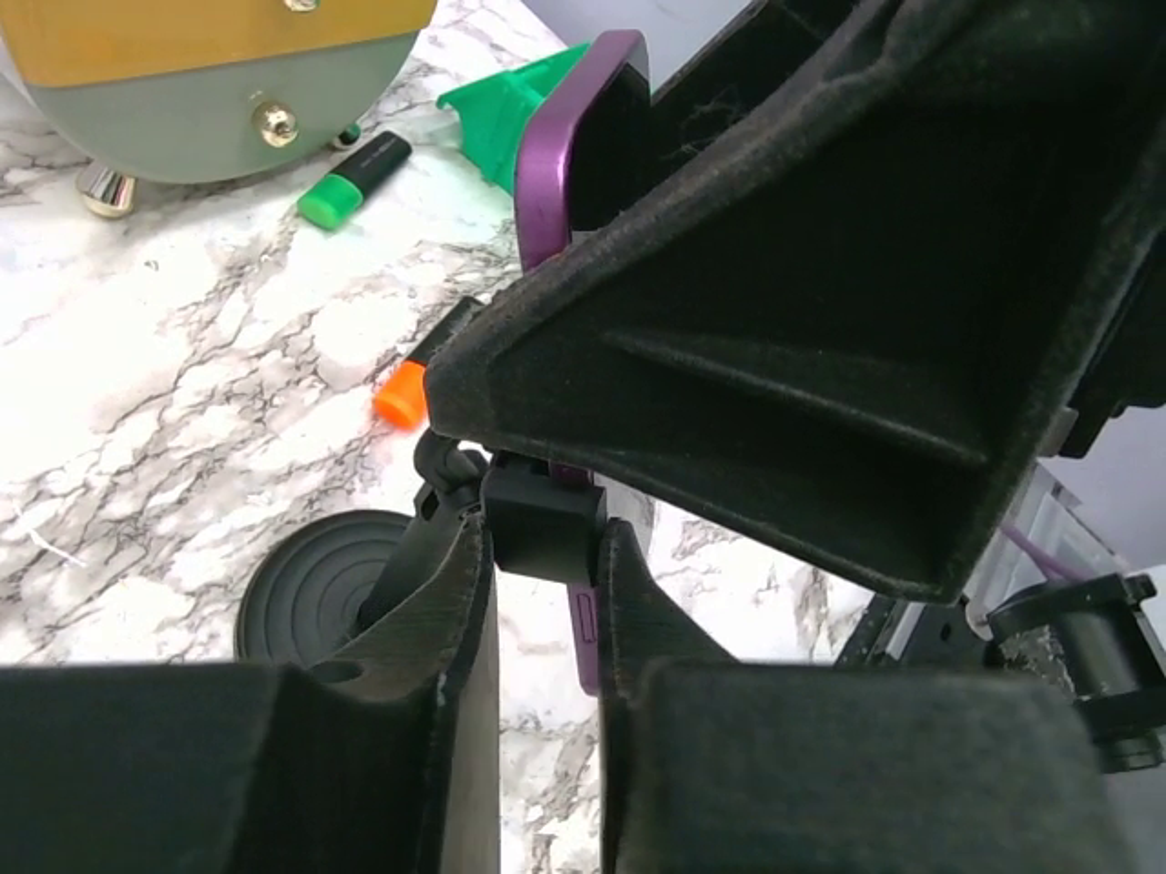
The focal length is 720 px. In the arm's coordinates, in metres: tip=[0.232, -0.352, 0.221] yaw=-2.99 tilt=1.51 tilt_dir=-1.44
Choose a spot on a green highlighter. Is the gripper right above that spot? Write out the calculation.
Green highlighter: at (354, 181)
Where the gripper would land: (371, 751)
Gap right in the picture ≈ -0.074 m
Gap up in the picture ≈ 0.322 m
Picture right, in the arm's axes = (cos(yaw), sin(yaw)) = (cos(-2.99), sin(-2.99)) = (-0.989, -0.151)
Picture up, in the arm's axes = (-sin(yaw), cos(yaw)) = (0.151, -0.989)
Move = gap right · picture right + gap up · picture up = -0.074 · (-0.989, -0.151) + 0.322 · (0.151, -0.989) = (0.122, -0.307) m
Target = tip + move = (0.232, -0.352) + (0.122, -0.307) = (0.354, -0.659) m
Length of the move = √(0.122² + (-0.307)²) = 0.330 m
Lined up (within 0.02 m)? 0.330 ≥ 0.02, so no
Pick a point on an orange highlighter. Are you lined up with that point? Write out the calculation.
Orange highlighter: at (398, 401)
Where the gripper would land: (371, 751)
Gap right in the picture ≈ -0.021 m (measured parallel to the ground, though from here the point appears right of the landing spot)
Gap up in the picture ≈ 0.167 m
Picture right, in the arm's axes = (cos(yaw), sin(yaw)) = (cos(-2.99), sin(-2.99)) = (-0.989, -0.151)
Picture up, in the arm's axes = (-sin(yaw), cos(yaw)) = (0.151, -0.989)
Move = gap right · picture right + gap up · picture up = -0.021 · (-0.989, -0.151) + 0.167 · (0.151, -0.989) = (0.046, -0.162) m
Target = tip + move = (0.232, -0.352) + (0.046, -0.162) = (0.278, -0.514) m
Length of the move = √(0.046² + (-0.162)²) = 0.168 m
Lined up (within 0.02 m)? 0.168 ≥ 0.02, so no
